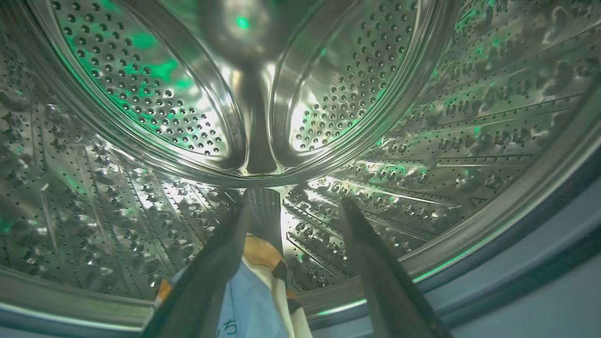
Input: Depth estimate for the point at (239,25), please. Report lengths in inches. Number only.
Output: 10
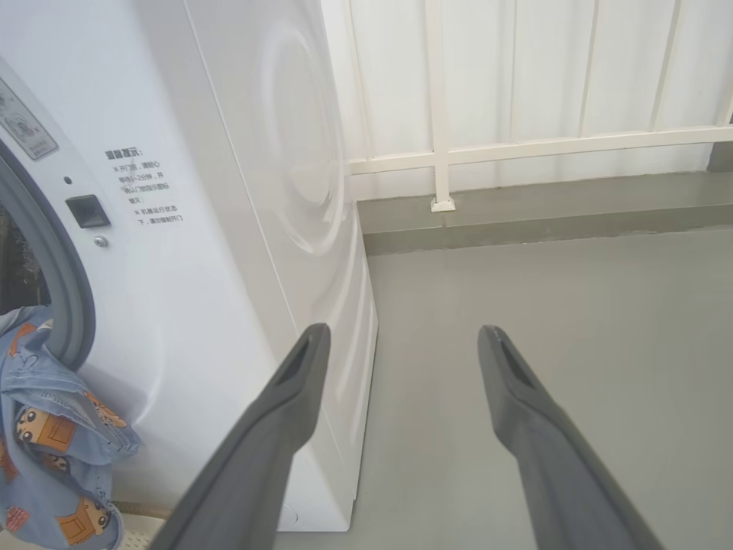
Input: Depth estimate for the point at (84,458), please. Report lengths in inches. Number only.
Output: 13
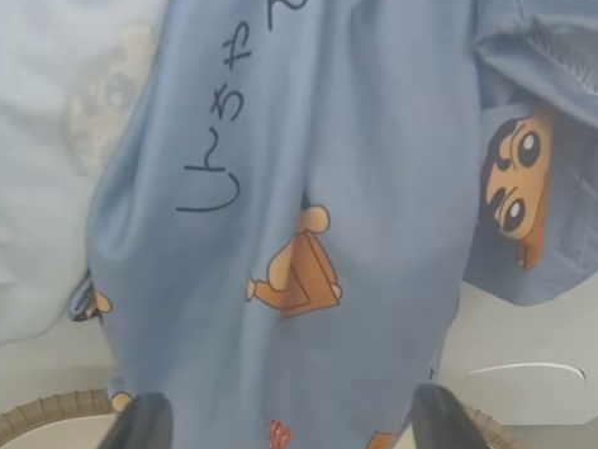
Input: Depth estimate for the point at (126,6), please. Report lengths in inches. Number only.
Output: 6
